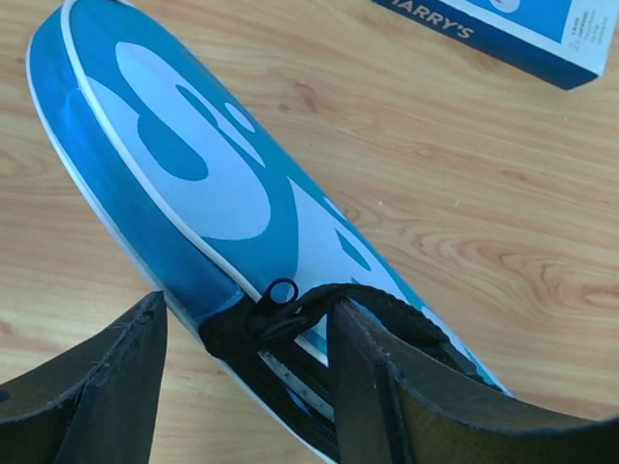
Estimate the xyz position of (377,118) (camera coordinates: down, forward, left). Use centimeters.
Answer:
(-8.7, 39.6, -5.1)

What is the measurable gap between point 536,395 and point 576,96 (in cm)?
25.1

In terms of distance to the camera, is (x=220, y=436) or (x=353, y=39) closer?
(x=220, y=436)

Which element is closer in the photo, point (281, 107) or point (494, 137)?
point (281, 107)

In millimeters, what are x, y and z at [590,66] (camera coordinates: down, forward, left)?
(-127, 413, -214)

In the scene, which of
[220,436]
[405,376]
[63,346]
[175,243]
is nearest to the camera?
[405,376]

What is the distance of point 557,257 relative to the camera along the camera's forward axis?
435 millimetres

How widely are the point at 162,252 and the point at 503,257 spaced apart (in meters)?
0.337

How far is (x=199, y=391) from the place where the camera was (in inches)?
13.52

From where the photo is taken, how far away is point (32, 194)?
0.319m

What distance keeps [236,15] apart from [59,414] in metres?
0.358

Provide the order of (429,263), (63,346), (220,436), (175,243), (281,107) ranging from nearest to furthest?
(175,243)
(63,346)
(220,436)
(281,107)
(429,263)

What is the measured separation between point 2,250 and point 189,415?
0.559 ft

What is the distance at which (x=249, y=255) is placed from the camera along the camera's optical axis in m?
0.159

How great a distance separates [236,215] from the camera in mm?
166

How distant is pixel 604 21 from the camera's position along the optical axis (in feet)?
1.377

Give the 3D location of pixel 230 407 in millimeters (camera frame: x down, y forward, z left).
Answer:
(126, 349, 57)

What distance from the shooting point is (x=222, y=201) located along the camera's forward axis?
16.5cm

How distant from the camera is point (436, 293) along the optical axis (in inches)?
15.80

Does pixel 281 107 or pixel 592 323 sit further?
pixel 592 323

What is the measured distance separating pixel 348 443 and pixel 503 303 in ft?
1.103

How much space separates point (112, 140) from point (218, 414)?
25.5cm

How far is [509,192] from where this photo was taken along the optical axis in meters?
0.425
